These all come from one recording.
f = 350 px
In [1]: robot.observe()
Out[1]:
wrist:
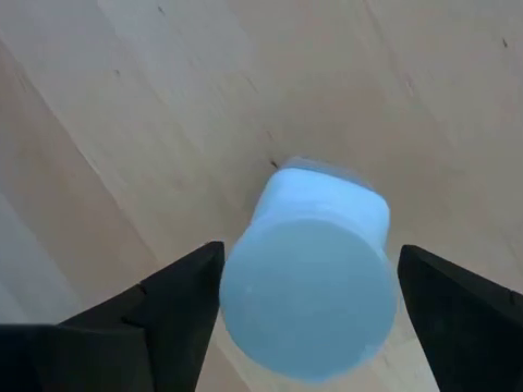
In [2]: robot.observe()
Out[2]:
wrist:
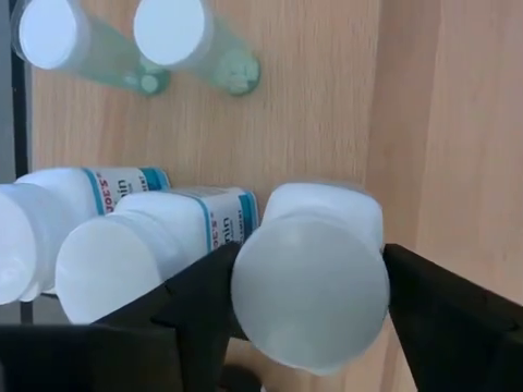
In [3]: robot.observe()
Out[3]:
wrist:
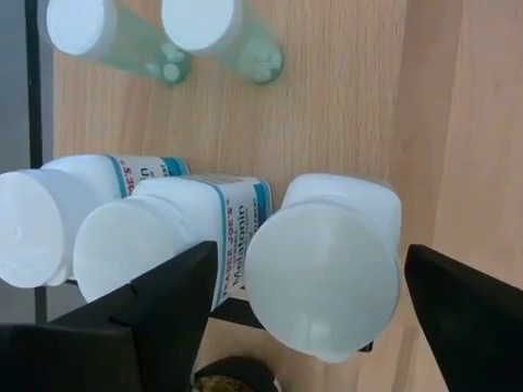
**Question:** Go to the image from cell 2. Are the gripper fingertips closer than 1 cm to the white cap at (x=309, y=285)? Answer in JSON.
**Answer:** {"value": false}

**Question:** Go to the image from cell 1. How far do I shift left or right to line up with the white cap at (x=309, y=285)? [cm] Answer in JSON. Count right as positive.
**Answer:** {"right_cm": -0.4}

